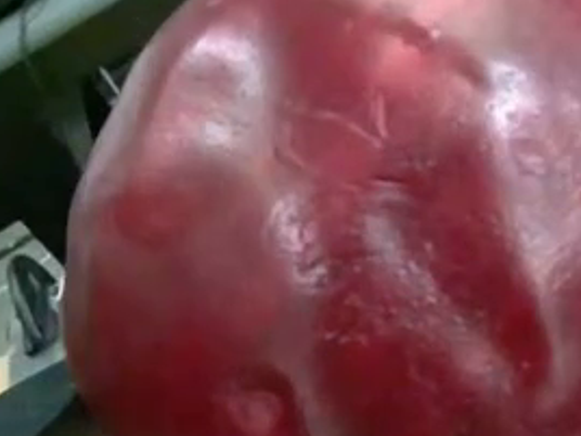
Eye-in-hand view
[INFO] pixel 165,191 distance from viewpoint: 7.1 centimeters
[INFO] lens-to-pixel 558,237 distance: 6.4 centimeters
[INFO] Distance (pixel 478,348, pixel 545,1): 3.4 centimeters
[INFO] pixel 397,326 distance from viewpoint: 6.4 centimeters
